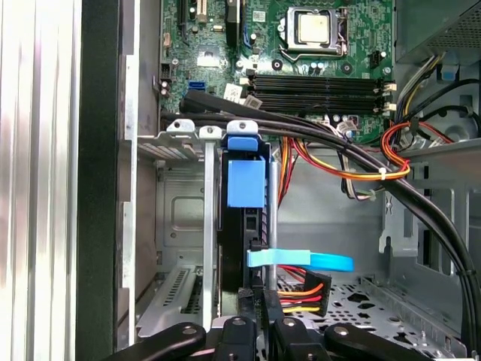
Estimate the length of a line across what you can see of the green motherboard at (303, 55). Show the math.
True size ≈ 24.6 cm
Edge pixels: (161, 55), (391, 55)
Apparent size = 391 − 161 = 230 px
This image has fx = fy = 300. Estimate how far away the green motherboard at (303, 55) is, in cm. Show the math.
Depth = focal length × true size / apparent size = 300 × 24.6 / 230 = 32.1 cm
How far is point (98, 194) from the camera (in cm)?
14.6
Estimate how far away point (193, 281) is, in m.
0.266
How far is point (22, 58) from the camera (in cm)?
31.3
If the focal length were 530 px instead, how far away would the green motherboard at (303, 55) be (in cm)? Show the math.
Depth = focal length × true size / apparent size = 530 × 24.6 / 230 = 56.7 cm
